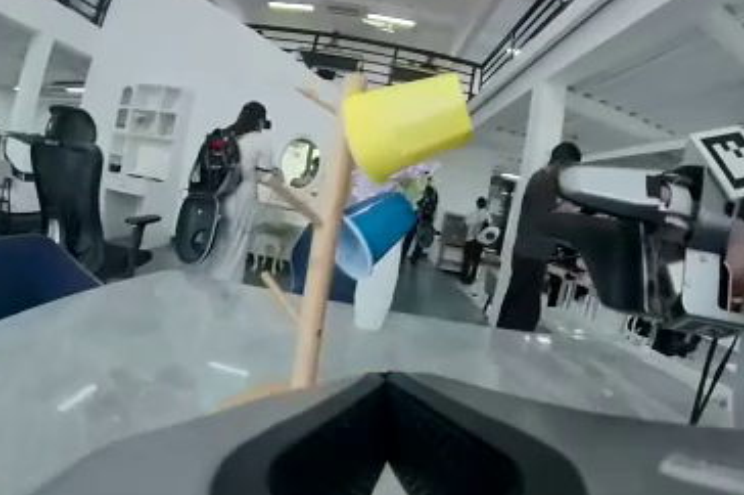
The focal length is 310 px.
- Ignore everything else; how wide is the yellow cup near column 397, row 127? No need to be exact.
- The yellow cup near column 397, row 127: about 5 centimeters.
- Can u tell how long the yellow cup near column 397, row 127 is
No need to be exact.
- It's 8 centimeters long.
